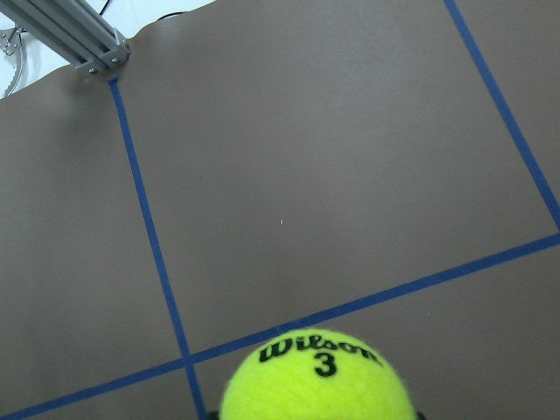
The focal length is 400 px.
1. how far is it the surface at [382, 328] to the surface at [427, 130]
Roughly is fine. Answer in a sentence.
The distance is about 0.21 meters.
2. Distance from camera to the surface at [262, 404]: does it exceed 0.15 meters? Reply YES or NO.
NO
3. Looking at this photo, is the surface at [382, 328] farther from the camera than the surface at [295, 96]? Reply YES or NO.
NO
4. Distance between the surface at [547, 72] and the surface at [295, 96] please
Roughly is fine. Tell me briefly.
Close to 0.26 meters.
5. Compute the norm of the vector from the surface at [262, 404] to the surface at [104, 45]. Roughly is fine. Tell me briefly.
Estimated: 0.50 meters.
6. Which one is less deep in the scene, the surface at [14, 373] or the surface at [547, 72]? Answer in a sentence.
That would be the surface at [547, 72].
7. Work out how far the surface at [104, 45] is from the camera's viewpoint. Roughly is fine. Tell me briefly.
Estimated at 0.50 meters.
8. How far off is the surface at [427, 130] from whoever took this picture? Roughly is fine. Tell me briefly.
0.42 meters or so.
